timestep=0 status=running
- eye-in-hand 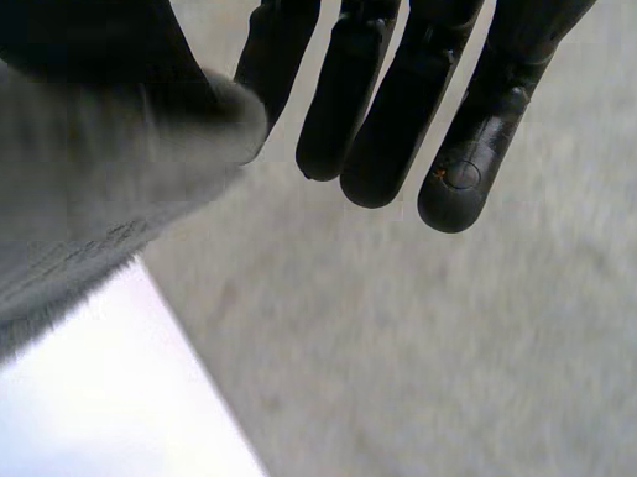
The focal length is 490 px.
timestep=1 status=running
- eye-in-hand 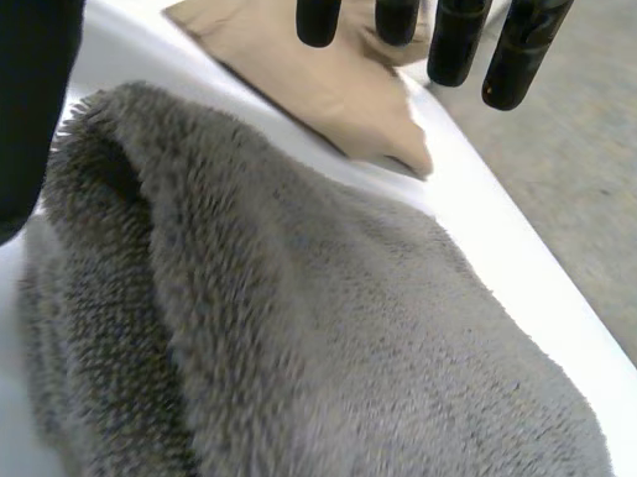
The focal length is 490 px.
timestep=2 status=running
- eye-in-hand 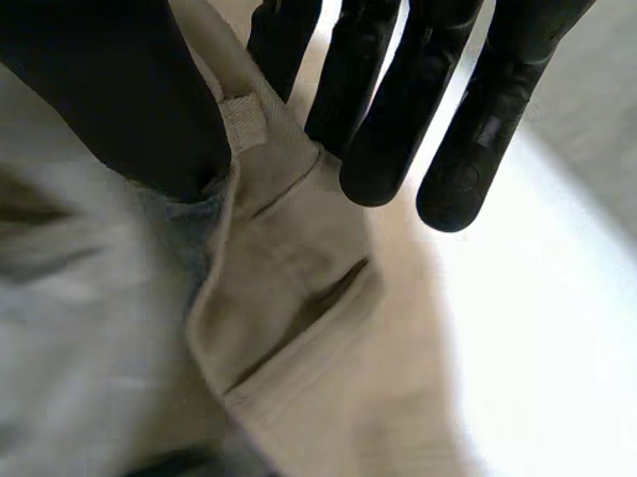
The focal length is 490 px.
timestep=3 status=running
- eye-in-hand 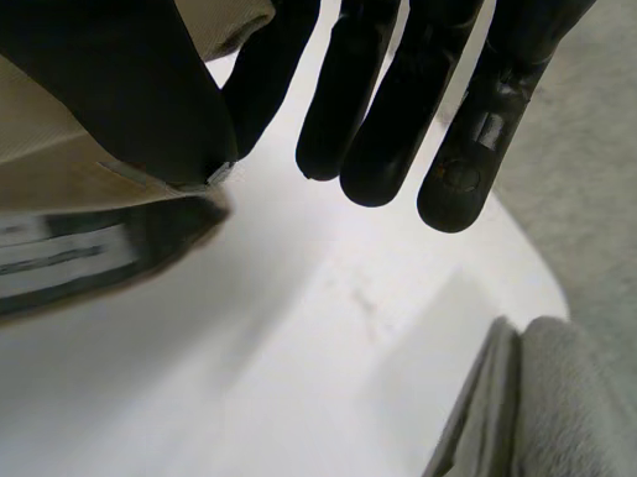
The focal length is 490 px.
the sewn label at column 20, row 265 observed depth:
0.160 meters
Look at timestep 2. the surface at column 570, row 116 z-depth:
0.692 meters
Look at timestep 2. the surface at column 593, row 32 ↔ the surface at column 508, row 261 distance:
0.461 meters
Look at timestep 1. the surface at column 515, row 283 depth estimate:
0.468 meters
